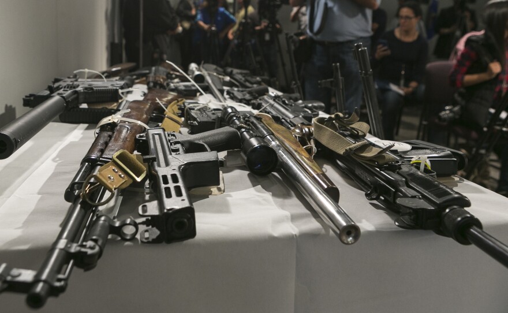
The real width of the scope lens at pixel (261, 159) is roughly 2 inches.
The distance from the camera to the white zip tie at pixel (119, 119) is 42 inches.
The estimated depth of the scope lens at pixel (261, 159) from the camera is 38 inches.
